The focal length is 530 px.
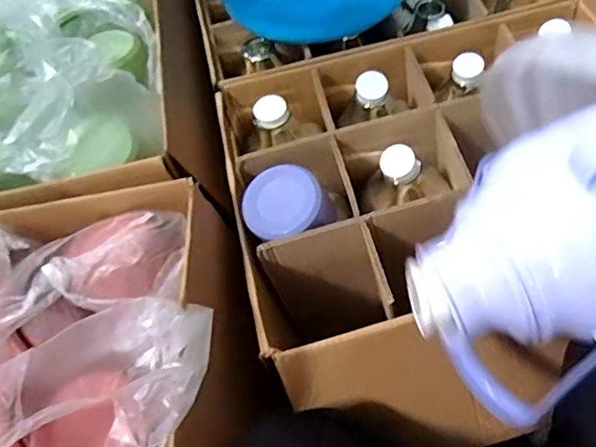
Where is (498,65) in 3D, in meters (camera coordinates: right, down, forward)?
(0.131, -0.103, 0.324)

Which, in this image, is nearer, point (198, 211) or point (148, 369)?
point (148, 369)

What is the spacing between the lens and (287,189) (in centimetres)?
67.2

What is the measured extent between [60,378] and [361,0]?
619 millimetres

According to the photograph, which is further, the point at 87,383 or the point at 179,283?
the point at 179,283

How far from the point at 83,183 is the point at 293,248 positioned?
0.813ft

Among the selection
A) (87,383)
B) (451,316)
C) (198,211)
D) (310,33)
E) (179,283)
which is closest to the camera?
(451,316)

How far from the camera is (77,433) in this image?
0.531 metres

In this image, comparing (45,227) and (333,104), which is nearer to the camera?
(45,227)

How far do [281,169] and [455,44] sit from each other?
1.200 feet

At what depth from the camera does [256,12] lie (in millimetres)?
794

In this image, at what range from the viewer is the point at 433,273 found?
1.070 feet

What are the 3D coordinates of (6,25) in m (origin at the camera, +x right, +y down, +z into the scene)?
(-0.398, -0.283, 0.849)

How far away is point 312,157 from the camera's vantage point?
2.438ft

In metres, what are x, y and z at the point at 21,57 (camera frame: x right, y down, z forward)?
(-0.374, -0.235, 0.840)

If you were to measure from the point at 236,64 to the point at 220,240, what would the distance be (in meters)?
0.420

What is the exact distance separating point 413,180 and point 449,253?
1.205 feet

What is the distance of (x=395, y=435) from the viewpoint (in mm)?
542

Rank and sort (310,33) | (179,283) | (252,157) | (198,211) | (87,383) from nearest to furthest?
(87,383)
(179,283)
(198,211)
(252,157)
(310,33)

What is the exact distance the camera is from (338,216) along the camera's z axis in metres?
0.709

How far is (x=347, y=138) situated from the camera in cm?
74.5

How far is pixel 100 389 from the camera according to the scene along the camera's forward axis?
1.684 ft

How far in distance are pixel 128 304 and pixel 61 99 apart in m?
0.283
